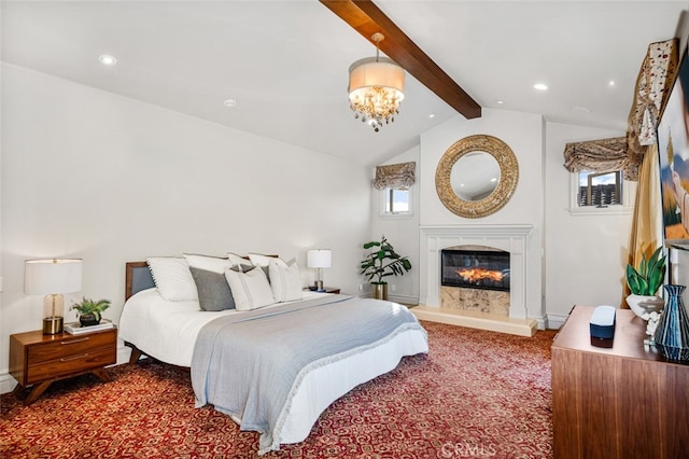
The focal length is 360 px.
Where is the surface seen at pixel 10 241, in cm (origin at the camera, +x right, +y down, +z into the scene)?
(-276, 10, 301)

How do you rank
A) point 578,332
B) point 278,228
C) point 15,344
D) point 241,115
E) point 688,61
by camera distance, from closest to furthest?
point 688,61 → point 578,332 → point 15,344 → point 241,115 → point 278,228

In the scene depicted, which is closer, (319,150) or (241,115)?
(241,115)

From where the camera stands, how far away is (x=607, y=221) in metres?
4.80

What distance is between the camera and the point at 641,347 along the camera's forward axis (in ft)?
6.10

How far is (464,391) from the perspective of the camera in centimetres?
305

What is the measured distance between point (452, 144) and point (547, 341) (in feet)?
10.1

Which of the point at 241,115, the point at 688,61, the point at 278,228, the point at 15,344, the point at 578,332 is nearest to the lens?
the point at 688,61

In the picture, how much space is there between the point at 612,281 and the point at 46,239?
6363mm

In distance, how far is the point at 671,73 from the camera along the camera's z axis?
88.0 inches

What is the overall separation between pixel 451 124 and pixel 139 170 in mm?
4426

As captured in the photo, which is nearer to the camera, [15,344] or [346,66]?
[15,344]

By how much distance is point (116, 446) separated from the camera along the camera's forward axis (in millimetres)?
2223

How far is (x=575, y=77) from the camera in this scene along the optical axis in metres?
3.37

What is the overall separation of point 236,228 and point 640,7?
4.29 m

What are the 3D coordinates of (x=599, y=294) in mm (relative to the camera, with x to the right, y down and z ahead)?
(3407, 871, 4883)

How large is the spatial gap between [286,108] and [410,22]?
75.5 inches

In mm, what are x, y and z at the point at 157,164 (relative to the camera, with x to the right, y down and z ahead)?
(-2037, -710, 3980)

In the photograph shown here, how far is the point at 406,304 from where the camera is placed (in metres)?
6.58

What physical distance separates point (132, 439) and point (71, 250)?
1930 mm

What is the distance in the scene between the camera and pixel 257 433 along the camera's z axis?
2.37 m

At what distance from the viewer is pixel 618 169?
4633mm

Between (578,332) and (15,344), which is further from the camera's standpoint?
(15,344)
